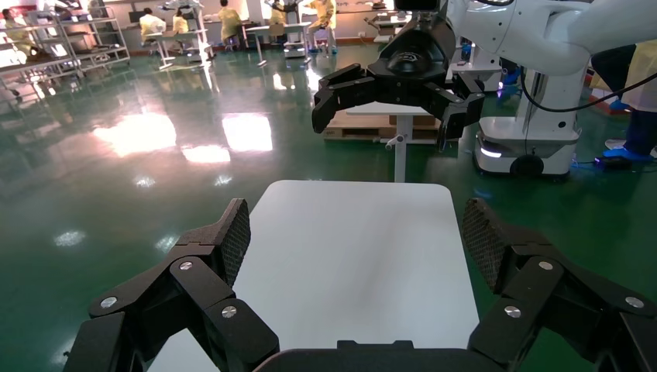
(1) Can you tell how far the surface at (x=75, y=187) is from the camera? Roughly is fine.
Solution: Around 9 ft.
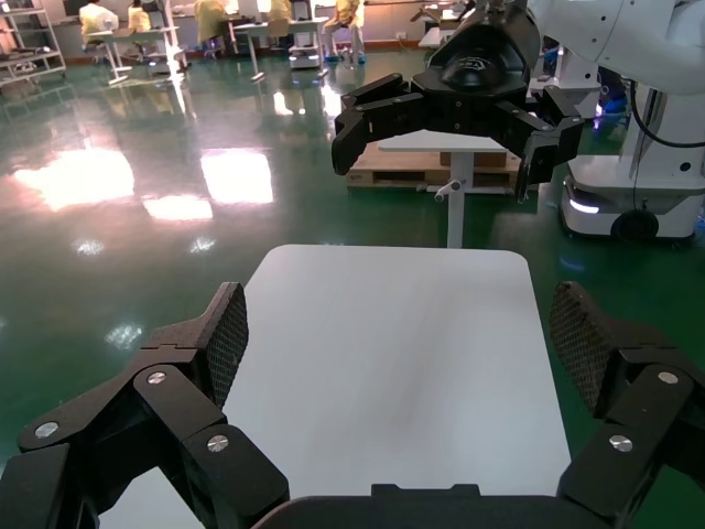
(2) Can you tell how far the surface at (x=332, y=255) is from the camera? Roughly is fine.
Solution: Around 3 ft.
